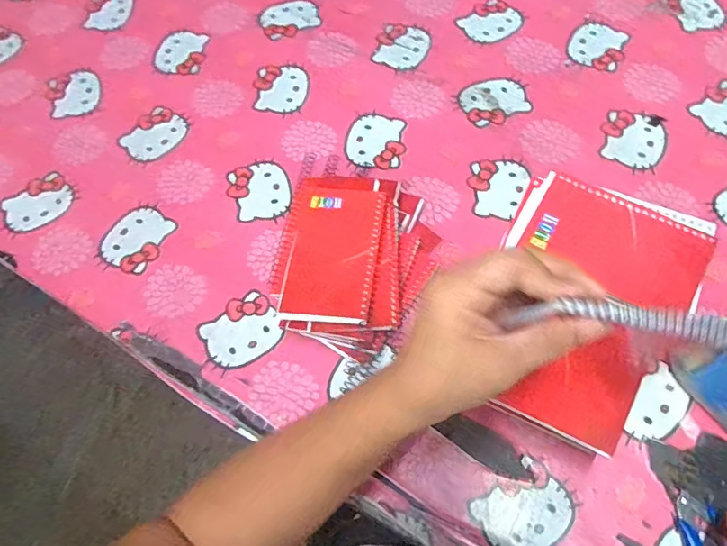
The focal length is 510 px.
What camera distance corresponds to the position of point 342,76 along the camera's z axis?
688 millimetres

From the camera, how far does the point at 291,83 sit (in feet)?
2.278

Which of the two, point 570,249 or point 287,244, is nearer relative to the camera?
point 570,249

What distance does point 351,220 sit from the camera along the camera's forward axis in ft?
1.618

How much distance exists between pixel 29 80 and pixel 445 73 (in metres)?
0.563

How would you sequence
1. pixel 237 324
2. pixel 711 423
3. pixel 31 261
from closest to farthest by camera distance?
pixel 711 423 < pixel 237 324 < pixel 31 261

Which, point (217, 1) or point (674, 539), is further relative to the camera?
point (217, 1)

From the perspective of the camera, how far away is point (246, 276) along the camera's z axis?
56.4 centimetres

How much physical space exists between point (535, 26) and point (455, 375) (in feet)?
1.928

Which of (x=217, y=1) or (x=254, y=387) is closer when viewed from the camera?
(x=254, y=387)

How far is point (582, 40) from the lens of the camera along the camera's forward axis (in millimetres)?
643

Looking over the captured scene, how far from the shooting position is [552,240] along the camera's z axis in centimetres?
37.2

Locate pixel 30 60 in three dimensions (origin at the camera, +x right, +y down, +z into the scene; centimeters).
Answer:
(-45.1, -29.0, 79.8)

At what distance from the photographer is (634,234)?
14.20 inches

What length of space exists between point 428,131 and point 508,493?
0.413 meters

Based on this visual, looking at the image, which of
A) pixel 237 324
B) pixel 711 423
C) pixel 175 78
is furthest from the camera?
pixel 175 78

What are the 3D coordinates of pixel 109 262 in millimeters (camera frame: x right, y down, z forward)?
(-270, -9, 604)

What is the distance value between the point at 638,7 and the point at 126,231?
699 millimetres

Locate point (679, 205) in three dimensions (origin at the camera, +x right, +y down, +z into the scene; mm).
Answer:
(344, -72, 516)

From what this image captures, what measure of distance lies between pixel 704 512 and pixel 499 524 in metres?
0.171

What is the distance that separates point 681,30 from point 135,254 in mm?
718

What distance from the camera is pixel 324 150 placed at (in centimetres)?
62.0

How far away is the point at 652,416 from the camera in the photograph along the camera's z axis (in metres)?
0.424
